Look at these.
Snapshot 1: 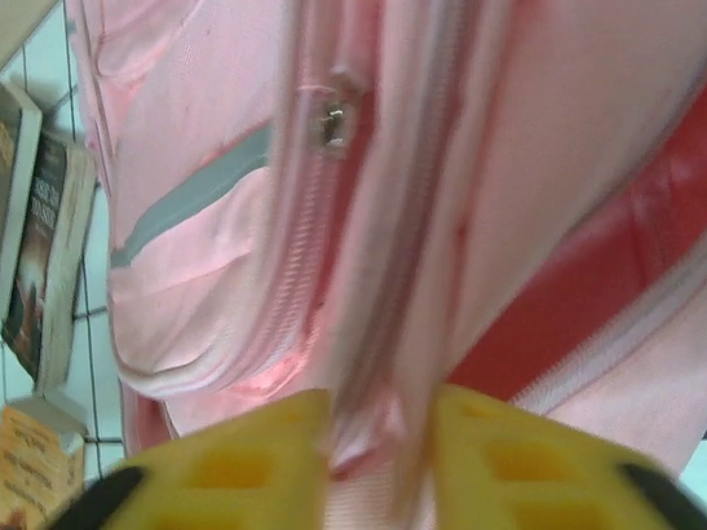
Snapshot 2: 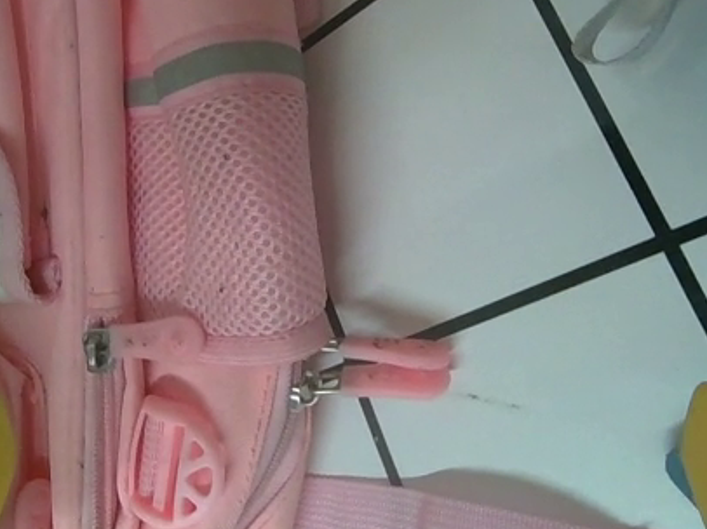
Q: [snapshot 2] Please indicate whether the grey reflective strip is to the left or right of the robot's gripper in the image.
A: Left
